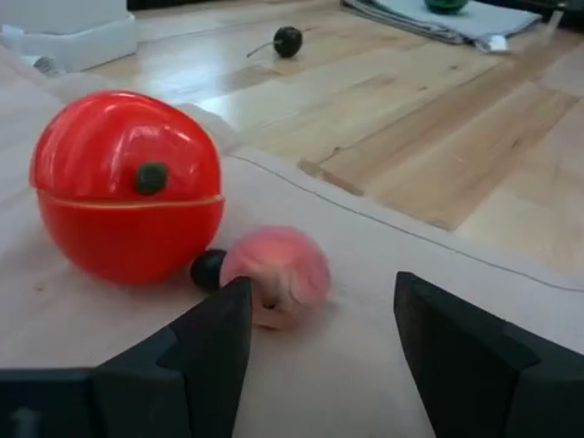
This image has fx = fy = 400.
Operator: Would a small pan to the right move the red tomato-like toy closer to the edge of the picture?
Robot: yes
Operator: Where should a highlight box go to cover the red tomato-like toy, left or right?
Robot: left
